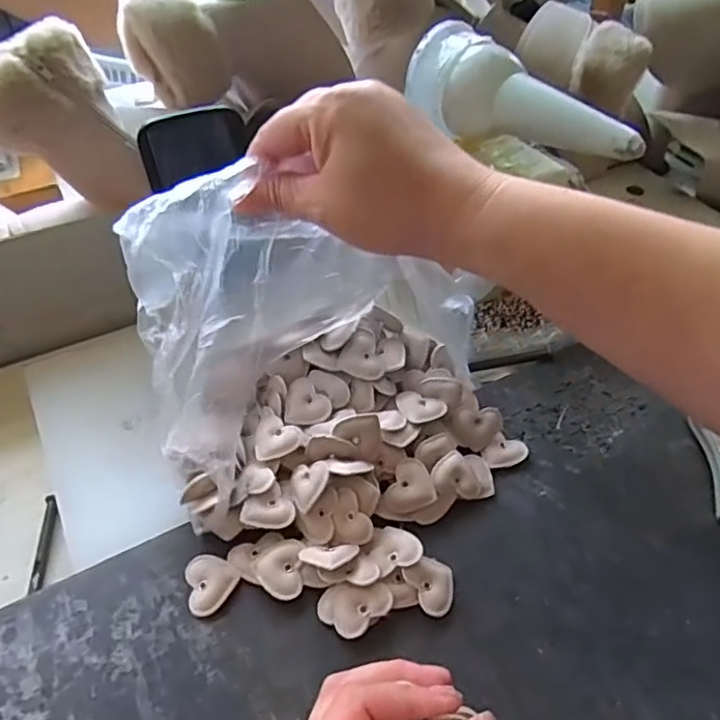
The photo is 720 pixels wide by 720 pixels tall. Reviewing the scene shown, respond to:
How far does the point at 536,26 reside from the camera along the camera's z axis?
0.636m

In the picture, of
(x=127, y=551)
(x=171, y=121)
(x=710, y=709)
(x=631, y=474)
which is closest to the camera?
(x=710, y=709)

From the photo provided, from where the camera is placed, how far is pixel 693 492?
1.311 feet

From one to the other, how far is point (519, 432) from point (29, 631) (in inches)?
12.79

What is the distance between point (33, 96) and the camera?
440mm

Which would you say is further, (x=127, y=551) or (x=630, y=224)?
(x=127, y=551)

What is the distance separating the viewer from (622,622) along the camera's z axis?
33.6 centimetres

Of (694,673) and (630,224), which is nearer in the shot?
(630,224)

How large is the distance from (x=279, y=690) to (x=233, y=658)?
3.0cm

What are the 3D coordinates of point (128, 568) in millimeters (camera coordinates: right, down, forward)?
(-137, 124, 364)

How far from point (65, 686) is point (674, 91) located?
0.841 metres

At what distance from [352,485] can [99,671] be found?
0.166m

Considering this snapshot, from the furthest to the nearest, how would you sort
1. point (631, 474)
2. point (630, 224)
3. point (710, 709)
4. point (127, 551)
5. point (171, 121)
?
point (171, 121) > point (631, 474) > point (127, 551) > point (710, 709) > point (630, 224)

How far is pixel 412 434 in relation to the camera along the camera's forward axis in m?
0.390

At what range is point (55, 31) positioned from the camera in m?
0.448

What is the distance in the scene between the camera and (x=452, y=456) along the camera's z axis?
394 millimetres

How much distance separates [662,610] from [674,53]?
0.635 metres

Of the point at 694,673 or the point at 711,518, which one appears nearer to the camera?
the point at 694,673

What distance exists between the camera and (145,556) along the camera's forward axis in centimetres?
36.8

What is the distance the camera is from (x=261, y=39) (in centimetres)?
53.1

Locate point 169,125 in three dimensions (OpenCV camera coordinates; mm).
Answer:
(-145, -178, 460)

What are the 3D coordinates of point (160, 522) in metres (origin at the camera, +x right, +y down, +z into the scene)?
(-0.127, 0.103, 0.388)

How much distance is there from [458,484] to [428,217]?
194mm
